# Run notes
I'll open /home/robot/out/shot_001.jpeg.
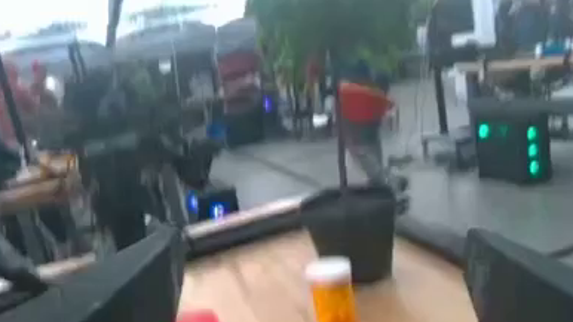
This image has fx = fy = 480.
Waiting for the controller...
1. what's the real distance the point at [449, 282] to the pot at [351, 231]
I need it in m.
approximately 0.12 m
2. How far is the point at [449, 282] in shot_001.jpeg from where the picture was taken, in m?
approximately 0.55 m
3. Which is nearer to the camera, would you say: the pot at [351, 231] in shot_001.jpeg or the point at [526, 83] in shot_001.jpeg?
the pot at [351, 231] in shot_001.jpeg
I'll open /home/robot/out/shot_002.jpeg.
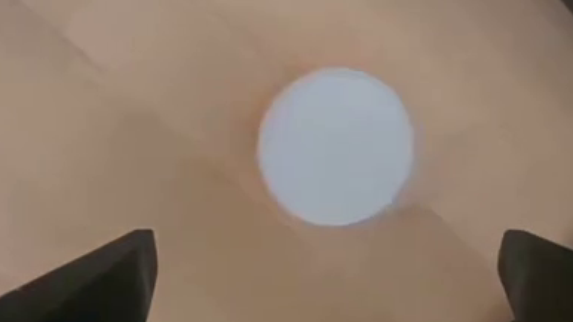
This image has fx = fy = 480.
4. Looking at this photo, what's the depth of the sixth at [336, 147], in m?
approximately 0.14 m
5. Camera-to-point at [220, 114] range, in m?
approximately 0.19 m
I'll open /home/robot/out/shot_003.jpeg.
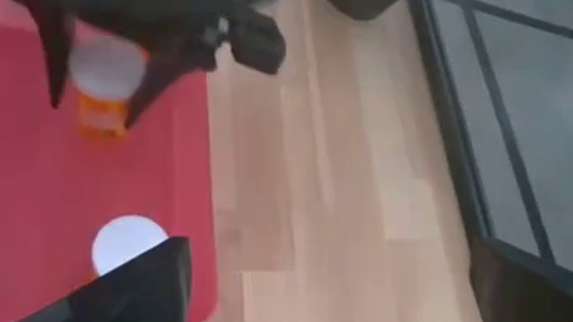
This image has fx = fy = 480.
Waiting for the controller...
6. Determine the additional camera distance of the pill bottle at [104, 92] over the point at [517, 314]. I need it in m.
approximately 0.20 m
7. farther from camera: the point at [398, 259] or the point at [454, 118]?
the point at [454, 118]
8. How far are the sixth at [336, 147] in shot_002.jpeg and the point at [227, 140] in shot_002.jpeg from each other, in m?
approximately 0.07 m
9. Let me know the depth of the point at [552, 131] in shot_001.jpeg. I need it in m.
approximately 3.61 m
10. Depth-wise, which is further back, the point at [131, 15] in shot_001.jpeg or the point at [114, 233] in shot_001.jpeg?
the point at [131, 15] in shot_001.jpeg
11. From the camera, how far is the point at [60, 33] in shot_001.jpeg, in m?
approximately 4.01 m
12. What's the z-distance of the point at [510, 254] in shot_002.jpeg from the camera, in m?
approximately 0.10 m
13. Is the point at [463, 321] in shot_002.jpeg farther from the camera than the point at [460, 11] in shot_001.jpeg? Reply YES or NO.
NO
